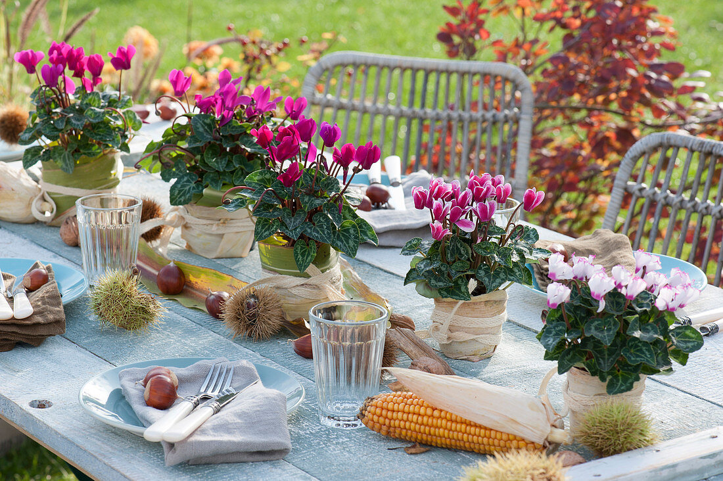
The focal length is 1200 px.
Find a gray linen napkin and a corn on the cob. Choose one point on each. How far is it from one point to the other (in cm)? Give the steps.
Gray linen napkin: at (226, 426), depth ≈ 103.9 cm
Corn on the cob: at (434, 425), depth ≈ 105.7 cm
Gap in the image plane ≈ 18.1 cm
Depth gap = 105.7 - 103.9 = 1.8 cm
Distance = sqrt(gap in the image plane^2 + depth gap^2) = sqrt(18.1^2 + 1.8^2) = 18.2 cm
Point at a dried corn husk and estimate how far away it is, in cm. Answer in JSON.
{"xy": [487, 405], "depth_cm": 104.6}
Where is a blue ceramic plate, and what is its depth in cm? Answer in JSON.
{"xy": [121, 411], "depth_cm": 108.5}
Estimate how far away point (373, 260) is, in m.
1.563
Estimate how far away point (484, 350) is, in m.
1.247
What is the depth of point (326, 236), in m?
1.257
